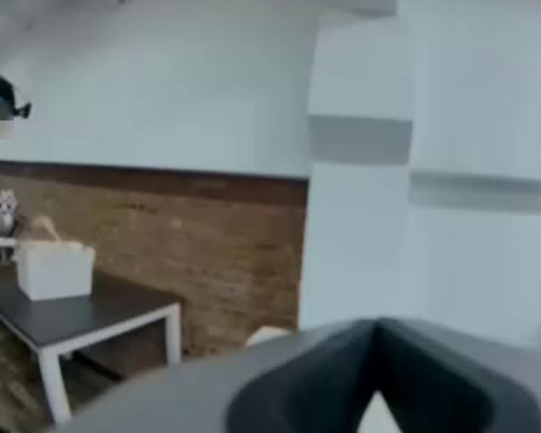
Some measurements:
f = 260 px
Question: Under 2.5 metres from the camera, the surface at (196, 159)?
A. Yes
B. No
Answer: A. Yes

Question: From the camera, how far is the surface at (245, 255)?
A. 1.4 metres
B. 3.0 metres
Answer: A. 1.4 metres

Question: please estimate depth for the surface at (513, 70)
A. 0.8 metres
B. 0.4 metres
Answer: A. 0.8 metres

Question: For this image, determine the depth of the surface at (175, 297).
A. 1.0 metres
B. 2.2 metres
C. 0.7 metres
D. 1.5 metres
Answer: D. 1.5 metres

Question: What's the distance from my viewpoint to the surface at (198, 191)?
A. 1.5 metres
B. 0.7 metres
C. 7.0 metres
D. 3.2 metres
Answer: A. 1.5 metres

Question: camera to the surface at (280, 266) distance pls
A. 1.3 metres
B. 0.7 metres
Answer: A. 1.3 metres

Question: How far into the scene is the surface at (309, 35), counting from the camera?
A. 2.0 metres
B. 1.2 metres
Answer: B. 1.2 metres

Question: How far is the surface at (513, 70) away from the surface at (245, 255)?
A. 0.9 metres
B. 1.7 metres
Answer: B. 1.7 metres

